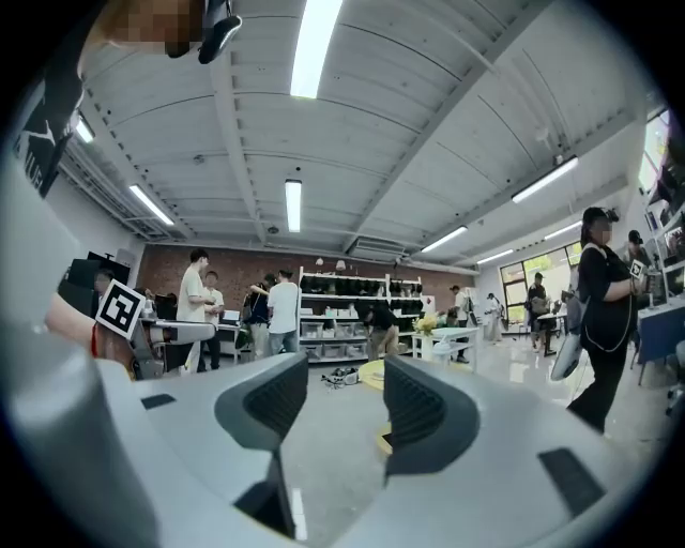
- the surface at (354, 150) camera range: 1.667m
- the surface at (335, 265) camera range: 4.124m
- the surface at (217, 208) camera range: 2.537m
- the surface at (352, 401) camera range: 1.694m
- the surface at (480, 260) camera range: 4.376m
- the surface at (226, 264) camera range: 3.380m
